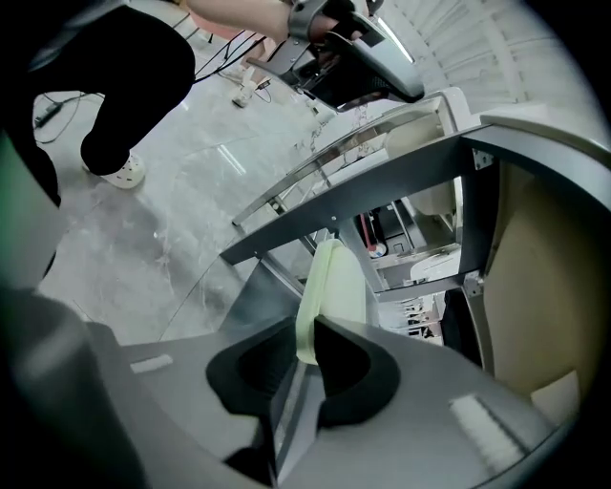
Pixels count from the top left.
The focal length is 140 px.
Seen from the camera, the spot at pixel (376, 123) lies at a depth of 9.1 inches.
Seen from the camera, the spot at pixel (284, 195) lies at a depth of 34.9 inches.
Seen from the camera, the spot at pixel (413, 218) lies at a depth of 21.7 inches.
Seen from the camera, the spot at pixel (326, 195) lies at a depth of 9.4 inches.
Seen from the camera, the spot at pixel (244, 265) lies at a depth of 21.3 inches.
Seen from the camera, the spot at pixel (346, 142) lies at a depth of 10.8 inches.
